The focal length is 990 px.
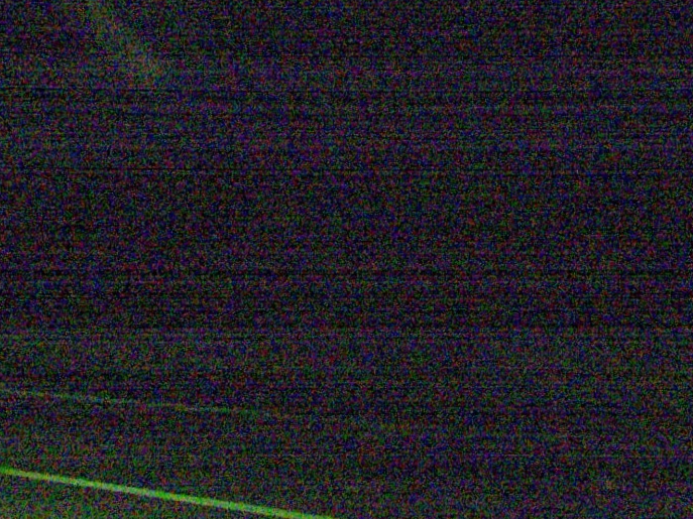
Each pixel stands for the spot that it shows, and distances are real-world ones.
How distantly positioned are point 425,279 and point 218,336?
2073cm

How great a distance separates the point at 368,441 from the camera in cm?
959

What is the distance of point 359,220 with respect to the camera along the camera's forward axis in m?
47.9

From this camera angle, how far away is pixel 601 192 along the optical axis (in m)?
42.6

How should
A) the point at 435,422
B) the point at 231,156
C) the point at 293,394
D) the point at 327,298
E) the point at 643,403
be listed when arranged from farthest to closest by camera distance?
the point at 231,156
the point at 327,298
the point at 293,394
the point at 643,403
the point at 435,422

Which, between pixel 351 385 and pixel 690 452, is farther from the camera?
pixel 351 385

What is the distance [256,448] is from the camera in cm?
924

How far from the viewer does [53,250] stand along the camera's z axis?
45606mm

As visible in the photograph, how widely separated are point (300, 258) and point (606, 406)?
30527mm

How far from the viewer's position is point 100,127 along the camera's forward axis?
45398 mm

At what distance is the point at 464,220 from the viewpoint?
44.6 m

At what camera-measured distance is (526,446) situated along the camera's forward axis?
9236mm

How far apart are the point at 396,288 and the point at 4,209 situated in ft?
69.7

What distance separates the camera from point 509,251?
40178 millimetres

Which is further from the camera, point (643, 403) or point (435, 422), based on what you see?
point (643, 403)

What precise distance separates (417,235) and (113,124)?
586 inches

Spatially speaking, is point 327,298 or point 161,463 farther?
point 327,298

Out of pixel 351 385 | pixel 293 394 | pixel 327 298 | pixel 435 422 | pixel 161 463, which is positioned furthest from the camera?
pixel 327 298

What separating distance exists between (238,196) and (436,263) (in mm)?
9086

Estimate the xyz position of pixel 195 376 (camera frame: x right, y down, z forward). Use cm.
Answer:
(-251, 189, 1678)

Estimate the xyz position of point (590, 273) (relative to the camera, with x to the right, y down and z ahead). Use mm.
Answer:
(9563, 529, 38184)

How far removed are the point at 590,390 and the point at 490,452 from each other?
488cm

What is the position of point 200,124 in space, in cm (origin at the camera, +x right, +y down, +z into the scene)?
(-610, -550, 4229)
